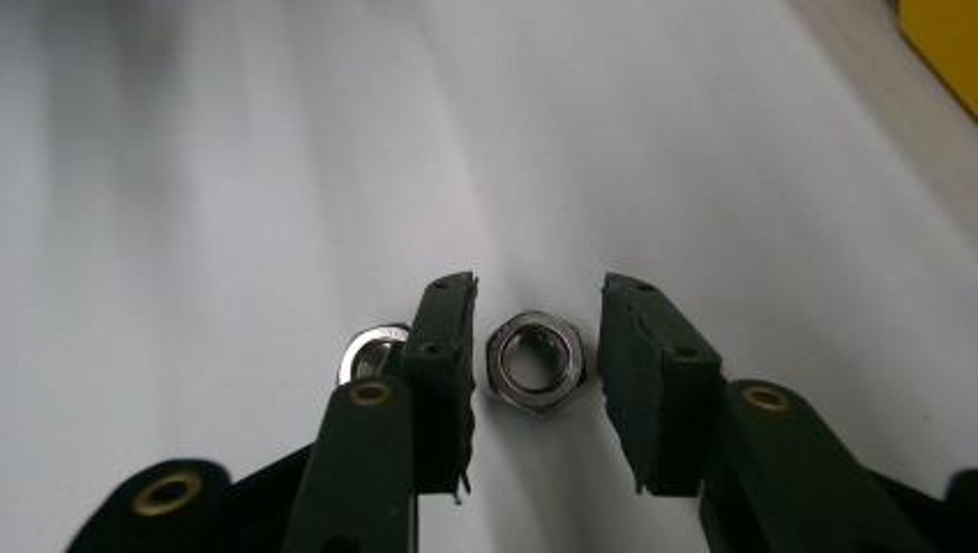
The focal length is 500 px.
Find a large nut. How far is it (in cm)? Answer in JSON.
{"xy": [538, 339], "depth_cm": 10.7}
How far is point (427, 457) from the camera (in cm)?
7.1
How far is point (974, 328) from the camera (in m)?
0.110
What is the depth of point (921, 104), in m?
0.131
